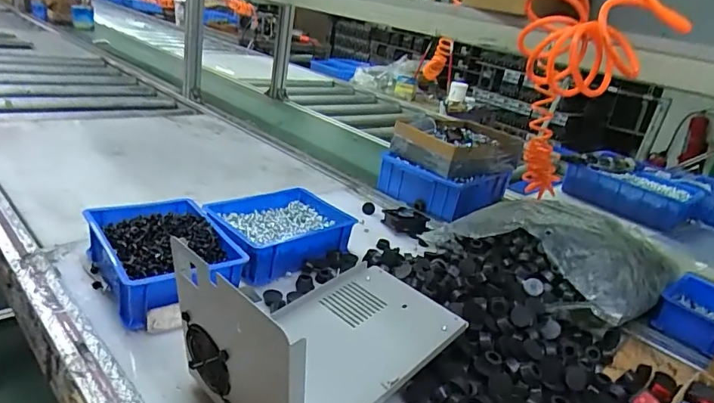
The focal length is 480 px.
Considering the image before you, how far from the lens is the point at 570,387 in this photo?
20.58 inches

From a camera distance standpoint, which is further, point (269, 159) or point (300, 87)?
point (300, 87)

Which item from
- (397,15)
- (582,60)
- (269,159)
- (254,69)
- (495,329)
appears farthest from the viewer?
(254,69)

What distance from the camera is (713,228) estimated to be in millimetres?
1223

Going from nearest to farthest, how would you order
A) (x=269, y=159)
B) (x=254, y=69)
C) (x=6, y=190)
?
(x=6, y=190) < (x=269, y=159) < (x=254, y=69)

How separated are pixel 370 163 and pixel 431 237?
50.6 centimetres

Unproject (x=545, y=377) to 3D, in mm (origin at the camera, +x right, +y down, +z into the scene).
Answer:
(206, 193, 528)

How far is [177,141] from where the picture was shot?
44.49 inches

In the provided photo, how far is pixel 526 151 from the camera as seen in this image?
3.897 feet

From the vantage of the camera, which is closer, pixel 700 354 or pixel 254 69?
pixel 700 354

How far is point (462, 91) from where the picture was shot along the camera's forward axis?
2777 millimetres

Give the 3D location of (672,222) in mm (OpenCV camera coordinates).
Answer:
(739, 49, 1131)

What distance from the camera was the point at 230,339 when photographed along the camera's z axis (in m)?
0.377

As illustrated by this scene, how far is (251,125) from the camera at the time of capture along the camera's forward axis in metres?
1.353

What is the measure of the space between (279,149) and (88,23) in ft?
5.546

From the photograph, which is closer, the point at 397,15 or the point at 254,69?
the point at 397,15

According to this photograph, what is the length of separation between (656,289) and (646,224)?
524 mm

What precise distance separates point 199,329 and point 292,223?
374mm

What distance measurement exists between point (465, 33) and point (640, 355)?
1.903ft

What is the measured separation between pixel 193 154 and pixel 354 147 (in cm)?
46.8

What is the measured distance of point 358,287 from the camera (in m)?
0.600

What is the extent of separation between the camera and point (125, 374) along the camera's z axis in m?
0.468

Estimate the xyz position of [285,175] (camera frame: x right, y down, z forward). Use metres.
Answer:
(-0.155, -0.057, 1.033)
